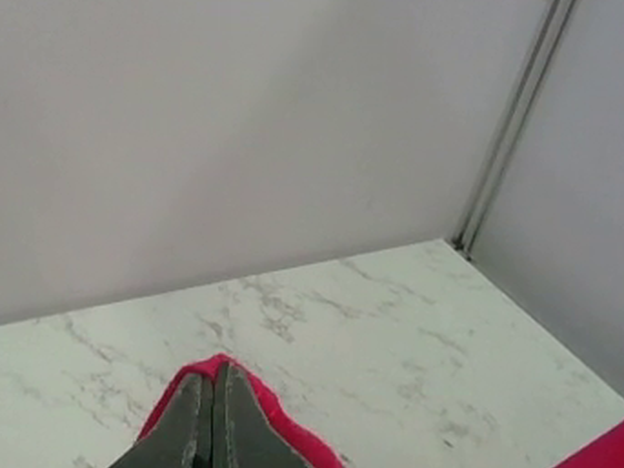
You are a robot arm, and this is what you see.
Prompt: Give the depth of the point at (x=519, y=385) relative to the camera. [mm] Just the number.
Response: 924

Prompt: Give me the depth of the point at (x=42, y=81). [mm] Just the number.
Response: 690

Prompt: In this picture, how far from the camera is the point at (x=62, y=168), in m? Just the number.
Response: 0.753

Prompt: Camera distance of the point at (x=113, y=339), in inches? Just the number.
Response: 32.7

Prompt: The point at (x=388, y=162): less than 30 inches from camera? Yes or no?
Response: No

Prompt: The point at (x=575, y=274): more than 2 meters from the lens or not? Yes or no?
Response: No

